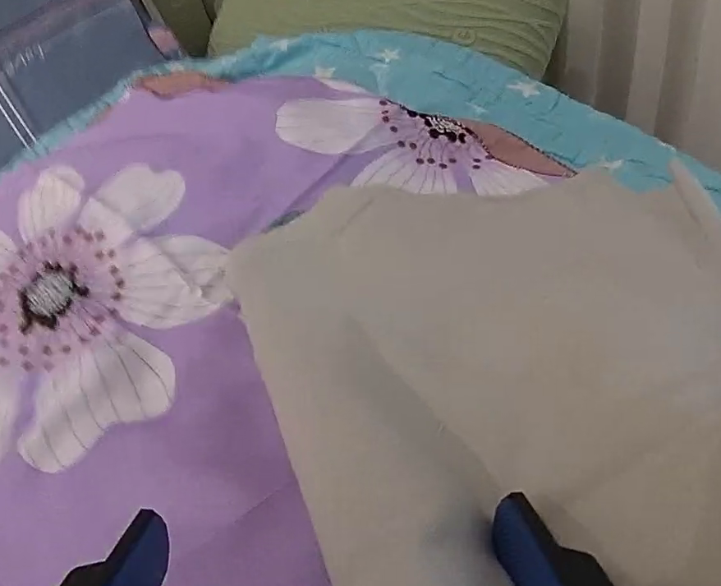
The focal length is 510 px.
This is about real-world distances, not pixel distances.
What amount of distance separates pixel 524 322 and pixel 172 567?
13.4 centimetres

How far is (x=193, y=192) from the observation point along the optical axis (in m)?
0.329

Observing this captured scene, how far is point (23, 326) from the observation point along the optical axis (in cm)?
26.0

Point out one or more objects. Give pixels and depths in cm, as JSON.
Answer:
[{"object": "green pillow", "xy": [405, 4], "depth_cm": 54.0}, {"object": "bed", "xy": [213, 470], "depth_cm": 16.6}]

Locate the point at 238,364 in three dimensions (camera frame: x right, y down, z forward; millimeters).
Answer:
(-56, 32, 226)

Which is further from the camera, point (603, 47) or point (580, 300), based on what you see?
point (603, 47)

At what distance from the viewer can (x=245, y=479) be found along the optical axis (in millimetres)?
158

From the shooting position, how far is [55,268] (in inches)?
11.39

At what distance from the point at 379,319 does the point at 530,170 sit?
0.754ft

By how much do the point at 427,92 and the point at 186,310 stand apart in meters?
0.280

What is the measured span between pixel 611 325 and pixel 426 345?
61 mm

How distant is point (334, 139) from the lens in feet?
1.140

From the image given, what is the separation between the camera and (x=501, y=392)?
139 millimetres

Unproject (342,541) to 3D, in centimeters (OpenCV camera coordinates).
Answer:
(-0.4, 5.5, 10.3)

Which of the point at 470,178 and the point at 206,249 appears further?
the point at 470,178

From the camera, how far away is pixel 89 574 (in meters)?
0.072

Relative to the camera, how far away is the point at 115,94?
0.597m

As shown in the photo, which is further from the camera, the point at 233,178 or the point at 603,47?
the point at 603,47
